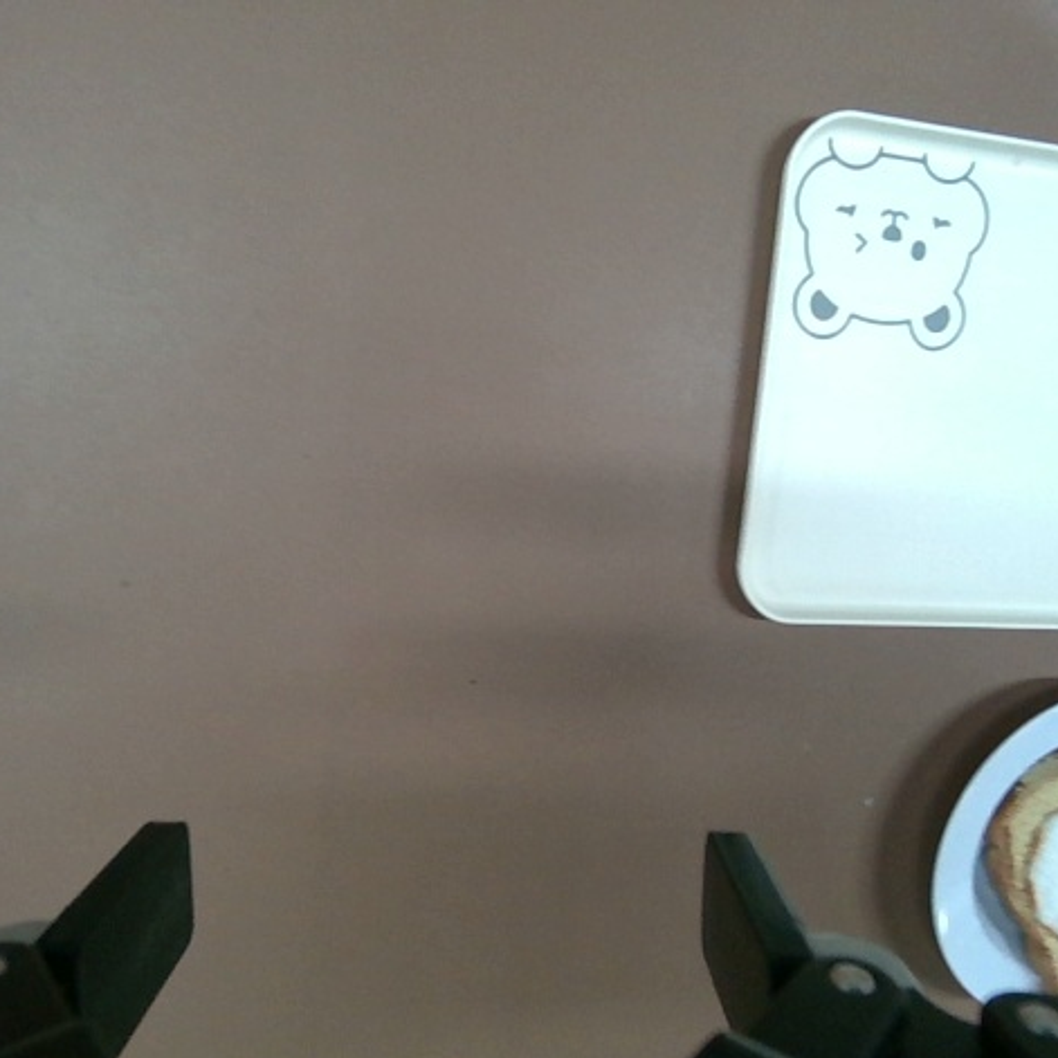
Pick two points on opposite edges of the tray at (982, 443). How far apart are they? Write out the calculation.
True size ≈ 27.2 cm
Edge pixels: (976, 626), (986, 136)
Apparent size = √((986 − 976)² + (626 − 136)²) = 490 px
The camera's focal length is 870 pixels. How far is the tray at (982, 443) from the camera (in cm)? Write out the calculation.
Distance from the camera = focal length × true size ÷ apparent size = 870 × 27.2 ÷ 490 = 48.3 cm
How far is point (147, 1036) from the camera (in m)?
0.457
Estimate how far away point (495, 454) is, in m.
0.442
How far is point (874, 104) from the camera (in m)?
0.450
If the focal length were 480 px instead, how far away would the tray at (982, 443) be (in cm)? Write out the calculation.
Distance from the camera = focal length × true size ÷ apparent size = 480 × 27.2 ÷ 490 = 26.6 cm
